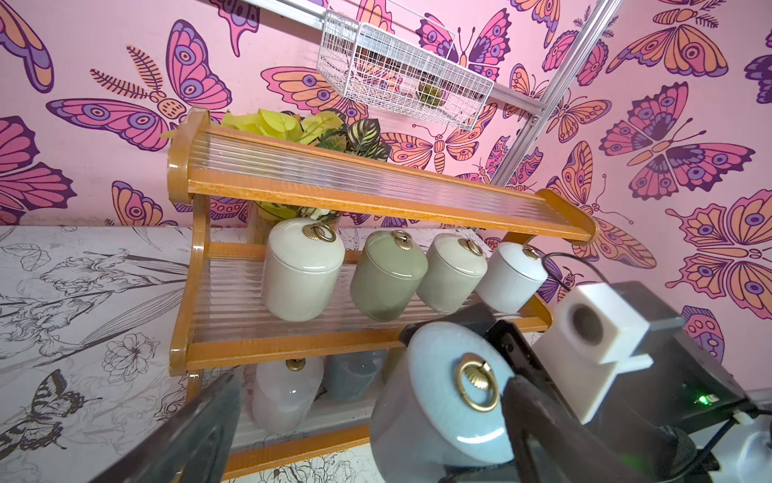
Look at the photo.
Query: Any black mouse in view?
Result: no
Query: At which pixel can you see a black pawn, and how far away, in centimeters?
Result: not in view
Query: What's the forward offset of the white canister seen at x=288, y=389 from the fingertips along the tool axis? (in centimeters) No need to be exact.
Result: 12 cm
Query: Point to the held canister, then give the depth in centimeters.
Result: x=451, y=397, 15 cm
